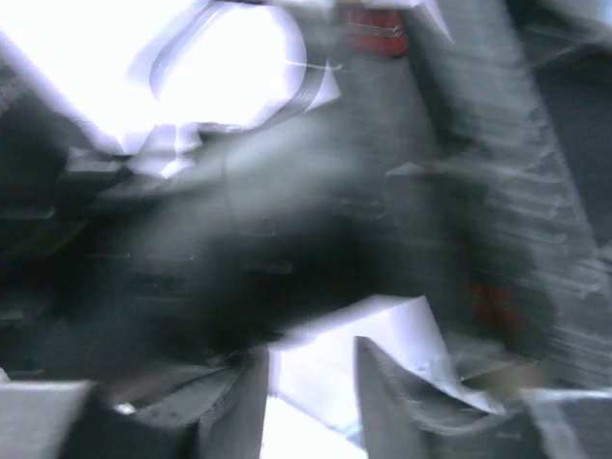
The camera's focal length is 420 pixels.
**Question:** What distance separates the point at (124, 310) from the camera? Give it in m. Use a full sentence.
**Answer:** The estimated depth of the point at (124, 310) from the camera is 0.098 m.

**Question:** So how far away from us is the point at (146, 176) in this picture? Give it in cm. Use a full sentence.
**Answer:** The point at (146, 176) lies at roughly 9.9 cm from the camera.

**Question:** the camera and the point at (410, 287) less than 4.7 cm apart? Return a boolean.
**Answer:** false

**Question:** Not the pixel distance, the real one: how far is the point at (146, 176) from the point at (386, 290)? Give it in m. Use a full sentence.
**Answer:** Between the point at (146, 176) and the point at (386, 290), the distance is 0.061 m.

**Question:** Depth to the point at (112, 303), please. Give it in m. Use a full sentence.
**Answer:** From where the picture was taken, the point at (112, 303) is about 0.098 m away.

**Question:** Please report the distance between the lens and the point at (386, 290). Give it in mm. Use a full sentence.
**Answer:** Measured from the camera, the point at (386, 290) is 78 mm away.

